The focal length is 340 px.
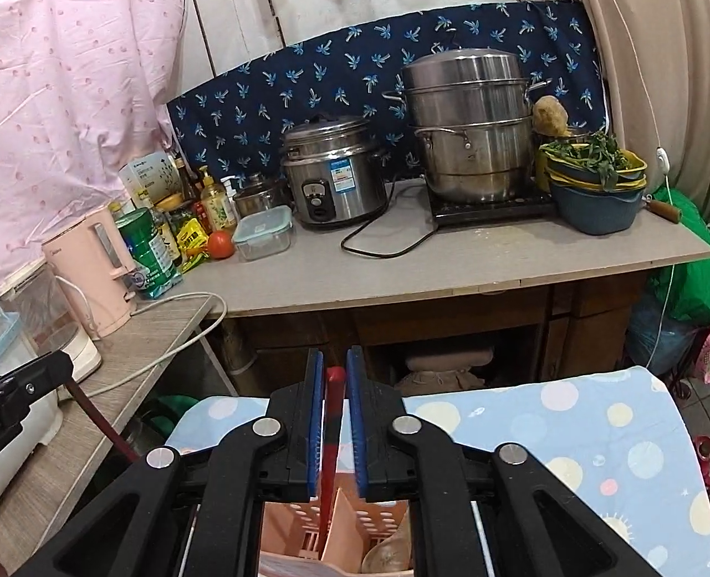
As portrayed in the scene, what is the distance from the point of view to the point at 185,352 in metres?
0.68

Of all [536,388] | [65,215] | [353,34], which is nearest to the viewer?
[536,388]

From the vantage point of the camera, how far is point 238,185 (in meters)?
1.16

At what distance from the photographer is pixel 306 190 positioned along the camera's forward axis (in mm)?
795

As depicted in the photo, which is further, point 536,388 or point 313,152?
point 313,152

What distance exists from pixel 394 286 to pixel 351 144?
1.282 ft

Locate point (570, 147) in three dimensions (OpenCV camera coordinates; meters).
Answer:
(0.432, -0.271, 0.542)

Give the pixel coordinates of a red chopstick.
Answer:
(332, 435)

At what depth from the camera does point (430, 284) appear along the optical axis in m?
0.56

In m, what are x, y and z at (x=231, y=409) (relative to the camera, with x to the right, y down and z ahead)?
(-0.176, 0.177, 0.455)

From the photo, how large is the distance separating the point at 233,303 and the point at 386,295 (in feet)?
0.98

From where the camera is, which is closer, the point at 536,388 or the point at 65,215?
the point at 536,388

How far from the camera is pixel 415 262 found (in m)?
0.63

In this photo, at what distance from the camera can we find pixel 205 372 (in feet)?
2.31

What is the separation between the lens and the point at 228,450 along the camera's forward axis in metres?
0.07

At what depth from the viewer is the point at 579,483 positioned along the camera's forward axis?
9.56 inches

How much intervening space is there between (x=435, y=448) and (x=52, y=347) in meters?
0.71

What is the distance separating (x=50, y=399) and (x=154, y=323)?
27.3 cm
